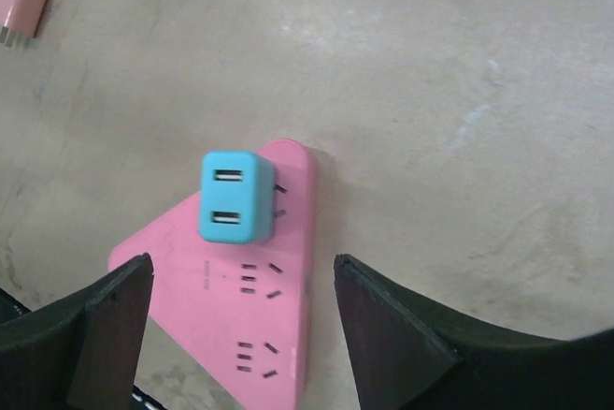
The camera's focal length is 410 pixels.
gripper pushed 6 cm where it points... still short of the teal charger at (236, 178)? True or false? False
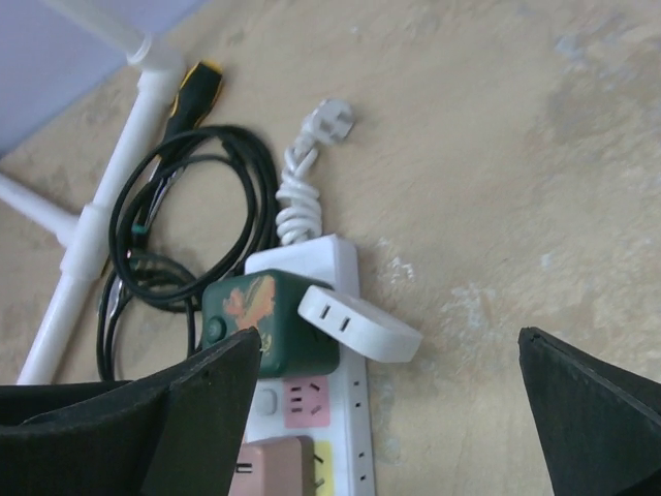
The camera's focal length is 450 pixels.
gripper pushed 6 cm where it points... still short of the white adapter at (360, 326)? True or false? False
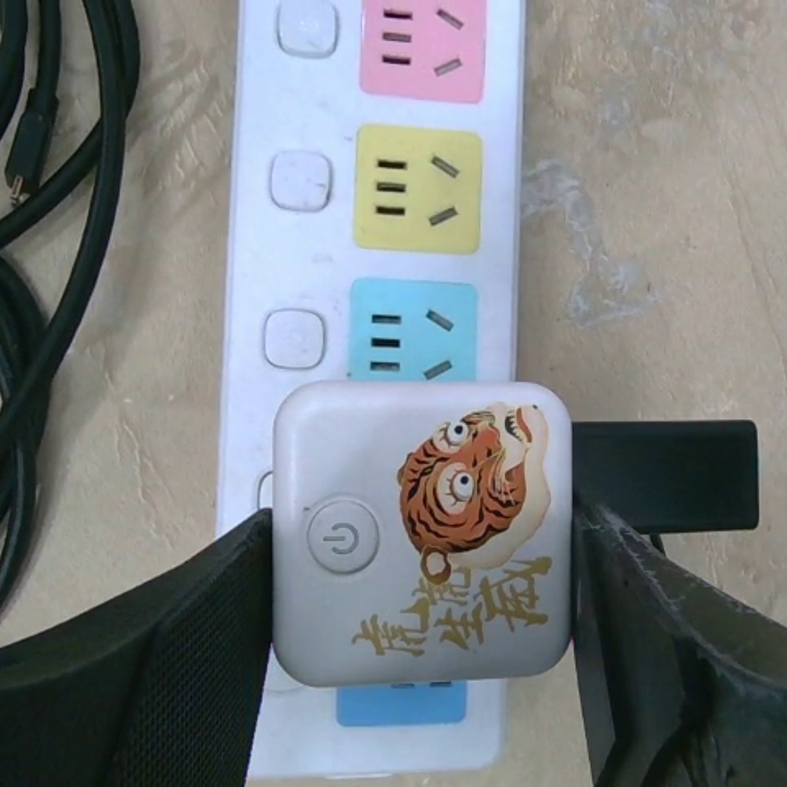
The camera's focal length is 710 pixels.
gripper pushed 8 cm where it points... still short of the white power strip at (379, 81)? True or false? True
